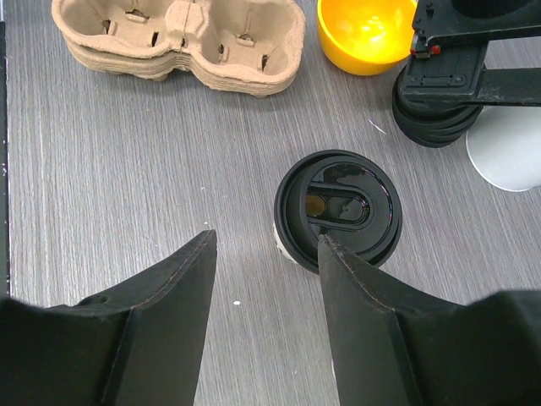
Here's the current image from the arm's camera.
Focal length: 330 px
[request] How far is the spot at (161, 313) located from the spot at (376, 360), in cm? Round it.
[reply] Approximately 5 cm
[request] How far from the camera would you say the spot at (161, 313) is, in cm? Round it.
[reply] Approximately 8 cm
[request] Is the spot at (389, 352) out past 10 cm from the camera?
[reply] No
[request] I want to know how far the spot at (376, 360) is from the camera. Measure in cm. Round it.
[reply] Approximately 7 cm
